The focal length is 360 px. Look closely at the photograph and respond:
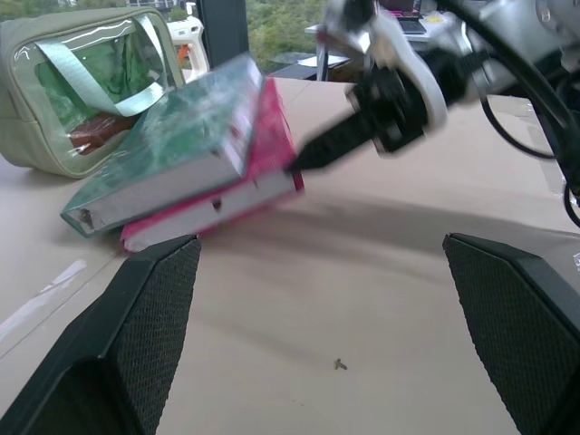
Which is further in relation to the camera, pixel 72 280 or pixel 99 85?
pixel 99 85

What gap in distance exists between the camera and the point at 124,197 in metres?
0.271

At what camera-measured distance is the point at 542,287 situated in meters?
0.064

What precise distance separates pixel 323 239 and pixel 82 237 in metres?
0.209

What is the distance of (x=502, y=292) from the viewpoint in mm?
74

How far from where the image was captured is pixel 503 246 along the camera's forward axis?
82mm

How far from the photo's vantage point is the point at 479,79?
8.79 inches

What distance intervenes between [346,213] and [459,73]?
14.7 centimetres

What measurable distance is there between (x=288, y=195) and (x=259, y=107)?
0.120 metres

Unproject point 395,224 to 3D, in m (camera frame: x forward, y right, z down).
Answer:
(0.315, 0.093, 0.002)

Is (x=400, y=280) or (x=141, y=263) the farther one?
(x=400, y=280)

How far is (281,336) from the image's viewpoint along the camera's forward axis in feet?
0.738

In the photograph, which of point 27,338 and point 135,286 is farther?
point 27,338

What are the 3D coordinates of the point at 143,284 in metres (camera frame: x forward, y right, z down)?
(0.068, -0.028, 0.012)

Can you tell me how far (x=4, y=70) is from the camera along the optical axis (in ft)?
1.049

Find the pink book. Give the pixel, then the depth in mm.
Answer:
(258, 169), 270 mm

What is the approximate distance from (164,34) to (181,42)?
0.343 feet

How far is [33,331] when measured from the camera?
234mm
